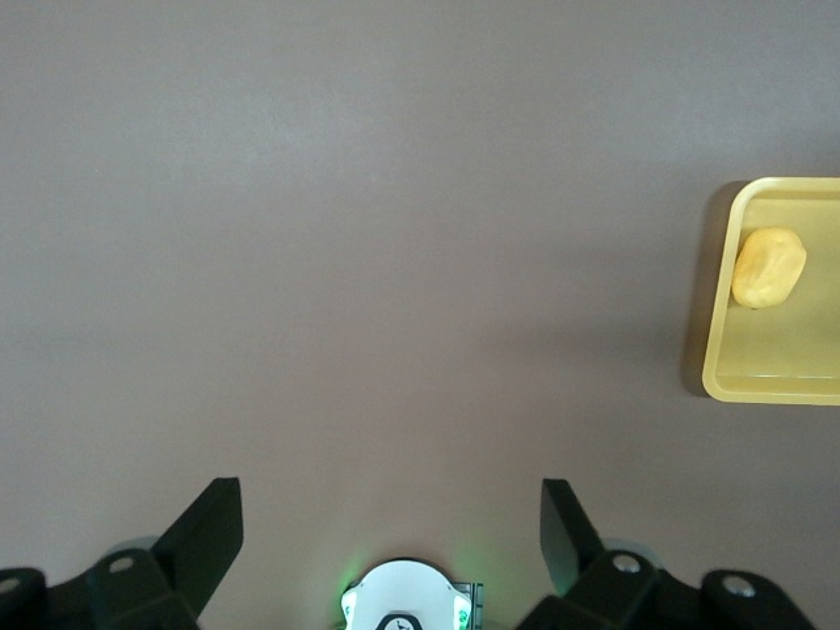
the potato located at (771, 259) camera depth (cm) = 52.8
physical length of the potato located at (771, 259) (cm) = 8.8
